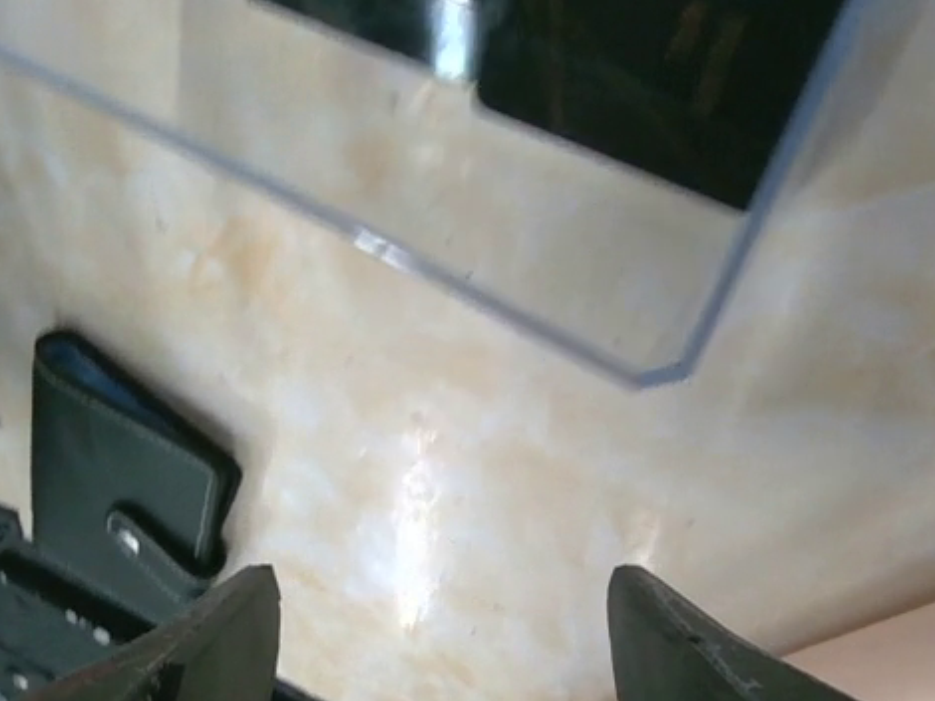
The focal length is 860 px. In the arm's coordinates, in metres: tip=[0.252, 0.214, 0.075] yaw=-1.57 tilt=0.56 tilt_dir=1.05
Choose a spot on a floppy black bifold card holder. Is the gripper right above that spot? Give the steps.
Floppy black bifold card holder: pixel (134, 478)
Where the gripper would land: (580, 414)
Gap right in the image ≈ -0.141 m
Gap up in the image ≈ -0.059 m
Image right, in the arm's axes = (cos(yaw), sin(yaw)) = (cos(-1.57), sin(-1.57)) = (0.001, -1.000)
Image up, in the arm's axes = (-sin(yaw), cos(yaw)) = (1.000, 0.001)
Move = gap right × image right + gap up × image up = -0.141 × (0.001, -1.000) + (-0.059) × (1.000, 0.001) = (-0.059, 0.141) m
New position = tip + move = (0.252, 0.214) + (-0.059, 0.141) = (0.193, 0.355) m
Length of the move = √((-0.059)² + 0.141²) = 0.153 m
Lined up (within 0.02 m)? 0.153 ≥ 0.02, so no
